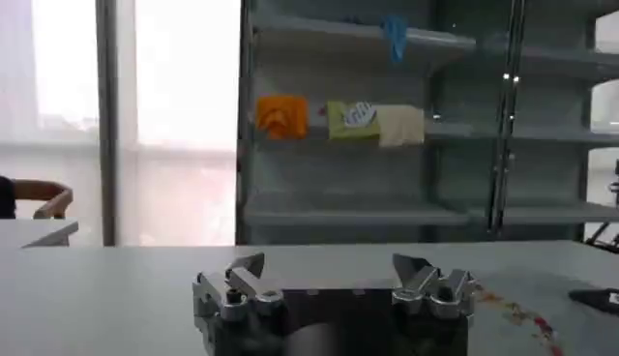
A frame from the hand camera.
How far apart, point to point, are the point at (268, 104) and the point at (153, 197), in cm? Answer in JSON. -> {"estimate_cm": 97.6}
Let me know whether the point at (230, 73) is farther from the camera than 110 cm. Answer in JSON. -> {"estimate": true}
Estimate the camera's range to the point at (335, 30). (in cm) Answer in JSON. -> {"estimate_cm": 119.1}
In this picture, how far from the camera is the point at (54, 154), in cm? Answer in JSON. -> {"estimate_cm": 162.4}
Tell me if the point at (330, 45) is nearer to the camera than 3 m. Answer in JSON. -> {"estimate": true}
